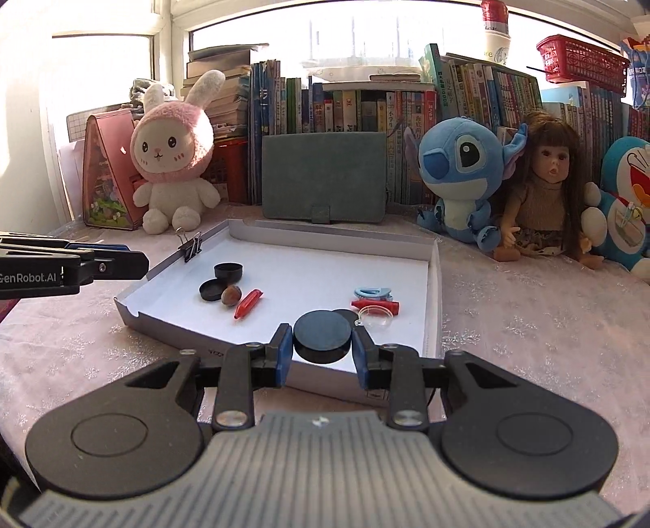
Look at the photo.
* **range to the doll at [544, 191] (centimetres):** 36
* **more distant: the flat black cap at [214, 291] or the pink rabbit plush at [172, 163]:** pink rabbit plush
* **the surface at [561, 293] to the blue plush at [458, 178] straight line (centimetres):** 21
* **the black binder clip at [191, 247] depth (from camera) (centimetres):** 36
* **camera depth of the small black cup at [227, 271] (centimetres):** 33
